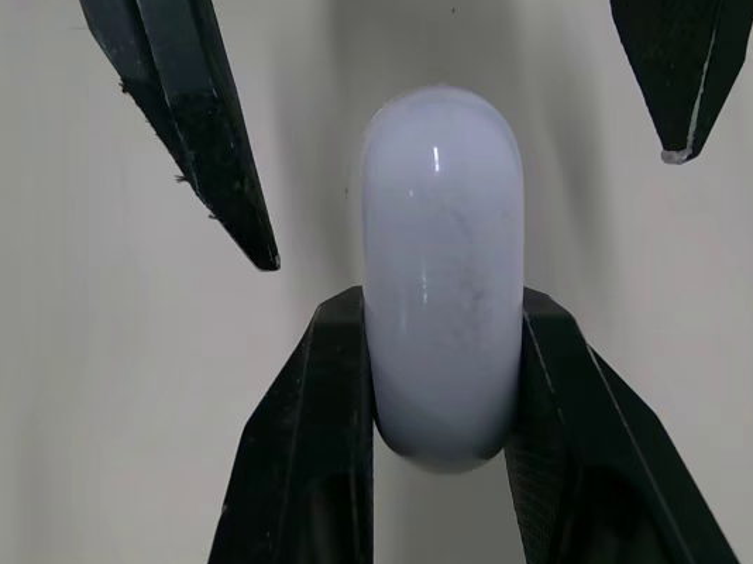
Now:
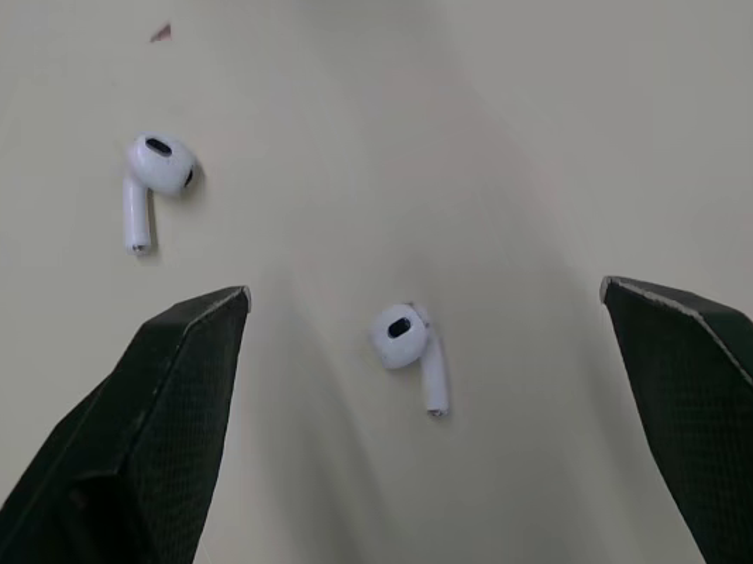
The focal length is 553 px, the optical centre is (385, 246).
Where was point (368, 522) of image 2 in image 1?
out of view
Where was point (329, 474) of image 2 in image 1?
out of view
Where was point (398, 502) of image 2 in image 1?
out of view
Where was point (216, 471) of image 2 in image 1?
on the gripper
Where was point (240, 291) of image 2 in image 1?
on the gripper
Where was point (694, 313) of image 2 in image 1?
on the gripper
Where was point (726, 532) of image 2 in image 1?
on the gripper
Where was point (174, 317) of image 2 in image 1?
on the gripper
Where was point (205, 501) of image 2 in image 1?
on the gripper
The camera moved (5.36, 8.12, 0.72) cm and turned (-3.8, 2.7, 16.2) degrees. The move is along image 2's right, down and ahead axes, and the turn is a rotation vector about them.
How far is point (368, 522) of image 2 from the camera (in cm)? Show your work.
Same point in image 1: out of view, so can't triangulate
Estimated depth ≈ 14.3 cm
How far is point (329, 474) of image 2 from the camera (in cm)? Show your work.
Same point in image 1: out of view, so can't triangulate
Estimated depth ≈ 14.3 cm
